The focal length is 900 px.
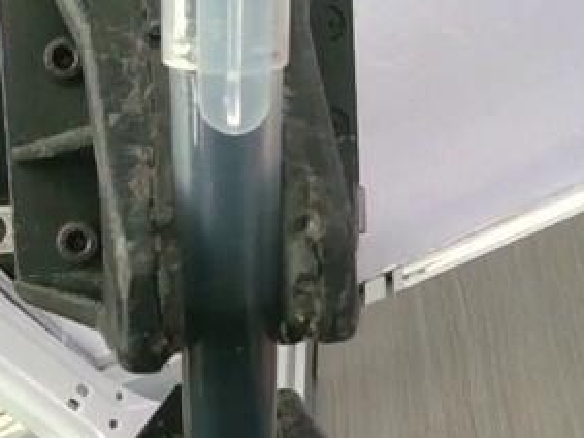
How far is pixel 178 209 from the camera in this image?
3.40 inches

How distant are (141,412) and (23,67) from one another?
18.02 inches

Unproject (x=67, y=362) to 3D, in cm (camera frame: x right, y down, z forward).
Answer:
(-14.1, 9.0, 54.9)

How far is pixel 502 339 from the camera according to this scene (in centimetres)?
67.7

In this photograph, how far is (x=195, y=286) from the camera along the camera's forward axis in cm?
8.7

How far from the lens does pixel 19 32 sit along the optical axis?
0.467 feet

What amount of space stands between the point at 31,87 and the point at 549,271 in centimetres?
60.9

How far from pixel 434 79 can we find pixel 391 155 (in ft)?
0.27

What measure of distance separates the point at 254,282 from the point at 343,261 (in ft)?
0.04

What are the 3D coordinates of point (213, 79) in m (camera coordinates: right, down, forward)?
(-0.007, -0.012, 0.080)

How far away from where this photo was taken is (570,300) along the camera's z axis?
66.7cm

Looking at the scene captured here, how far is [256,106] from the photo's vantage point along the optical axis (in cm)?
8.1

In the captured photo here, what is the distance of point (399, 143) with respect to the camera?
79.9 centimetres

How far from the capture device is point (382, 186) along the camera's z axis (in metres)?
0.83

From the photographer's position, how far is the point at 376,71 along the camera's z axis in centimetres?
75.5

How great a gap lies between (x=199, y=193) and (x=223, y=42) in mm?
14

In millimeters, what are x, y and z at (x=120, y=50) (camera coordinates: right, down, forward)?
(-20, -19, 103)

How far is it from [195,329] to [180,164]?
0.055 feet
